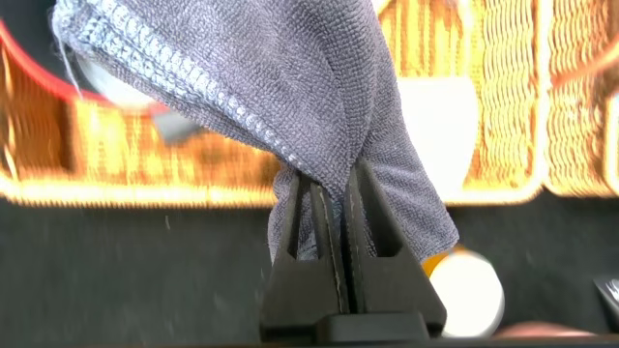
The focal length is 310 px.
depth from camera for the point at [584, 316]
Give it in inches. Just the number.
13.5
Give the range difference of the point at [183, 117] relative to the towel seen at [280, 87]. Give it in inches. Just the number.
4.2
Does the point at [579, 105] fall at a range of less than 5 inches from the camera?
Nope.
